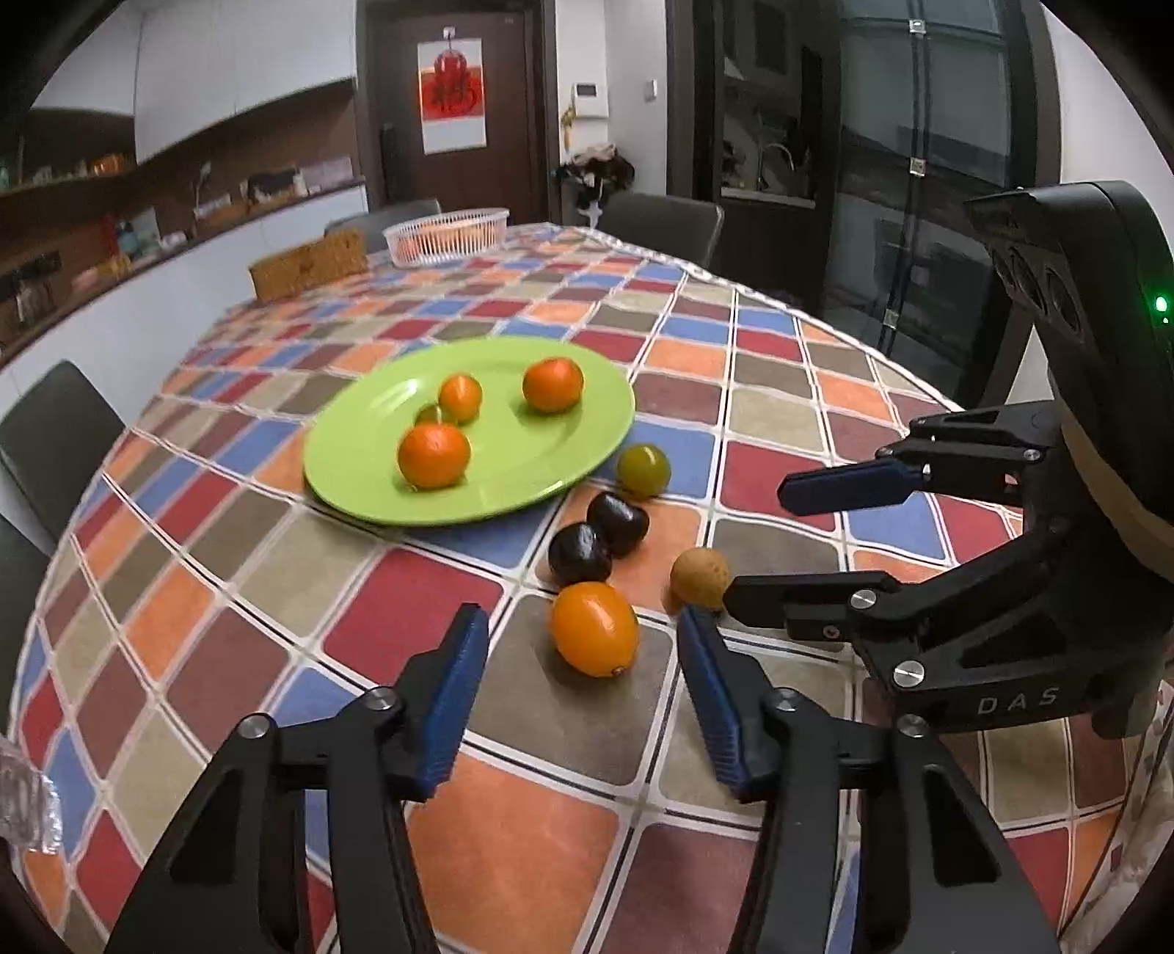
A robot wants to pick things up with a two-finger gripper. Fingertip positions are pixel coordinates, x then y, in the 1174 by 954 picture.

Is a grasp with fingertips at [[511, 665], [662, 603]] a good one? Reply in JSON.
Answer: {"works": true}

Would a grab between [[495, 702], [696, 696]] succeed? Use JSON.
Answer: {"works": false, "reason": "slips"}

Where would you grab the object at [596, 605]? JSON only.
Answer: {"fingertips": [[526, 644], [663, 644]]}

